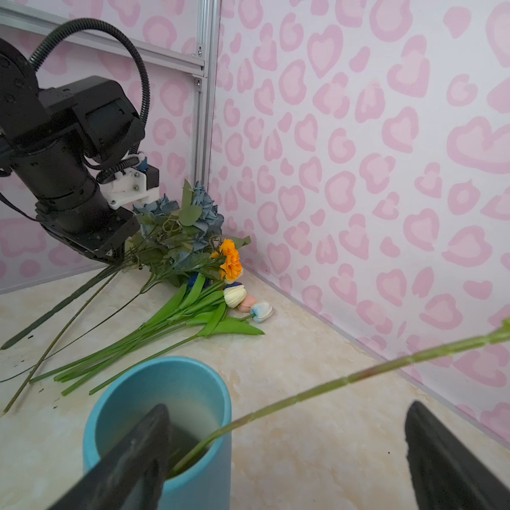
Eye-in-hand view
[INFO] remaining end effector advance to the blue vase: 0.069 meters
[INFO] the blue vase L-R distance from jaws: left 0.071 meters
